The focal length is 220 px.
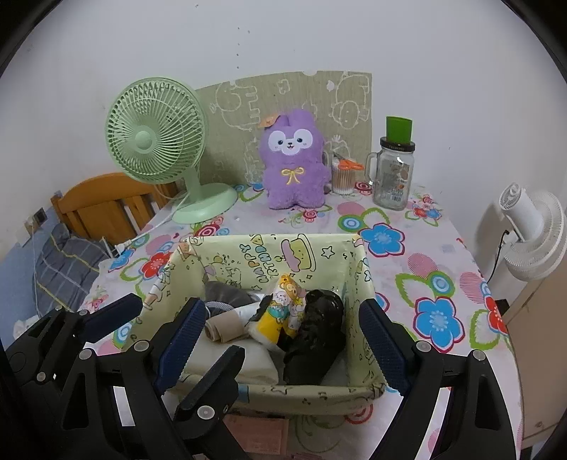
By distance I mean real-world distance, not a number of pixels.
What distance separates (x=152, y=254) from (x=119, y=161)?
0.675 ft

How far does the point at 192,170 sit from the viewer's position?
0.44m

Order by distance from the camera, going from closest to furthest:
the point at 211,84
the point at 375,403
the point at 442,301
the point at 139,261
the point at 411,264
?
the point at 375,403, the point at 442,301, the point at 411,264, the point at 139,261, the point at 211,84

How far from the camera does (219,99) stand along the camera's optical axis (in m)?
0.43

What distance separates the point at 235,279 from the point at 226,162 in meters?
0.40

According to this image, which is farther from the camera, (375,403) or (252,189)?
(252,189)

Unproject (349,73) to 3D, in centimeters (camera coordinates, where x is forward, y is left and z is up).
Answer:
(35.5, -15.0, 37.2)

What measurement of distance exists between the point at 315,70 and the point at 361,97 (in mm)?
121

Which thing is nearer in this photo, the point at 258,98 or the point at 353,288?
the point at 353,288

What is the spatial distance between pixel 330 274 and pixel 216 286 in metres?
0.13

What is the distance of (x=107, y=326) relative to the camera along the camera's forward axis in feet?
0.33

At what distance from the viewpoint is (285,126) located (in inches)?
16.35

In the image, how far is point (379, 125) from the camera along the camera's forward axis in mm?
422

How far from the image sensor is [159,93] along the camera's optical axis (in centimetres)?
25.1

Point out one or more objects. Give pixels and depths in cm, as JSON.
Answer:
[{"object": "plush", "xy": [292, 159], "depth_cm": 40.0}, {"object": "yellow cartoon-print pack", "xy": [280, 311], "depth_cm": 19.6}, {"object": "tablecloth", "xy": [425, 283], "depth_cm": 25.6}, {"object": "desk fan", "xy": [155, 141], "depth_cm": 29.5}, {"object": "jar", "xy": [393, 176], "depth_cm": 36.2}, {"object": "soft bundles", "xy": [315, 335], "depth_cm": 18.0}]

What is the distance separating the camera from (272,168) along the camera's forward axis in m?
0.42

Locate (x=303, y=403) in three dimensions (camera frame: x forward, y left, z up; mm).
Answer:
(99, -12, -92)

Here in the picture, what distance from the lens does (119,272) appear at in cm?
34.4
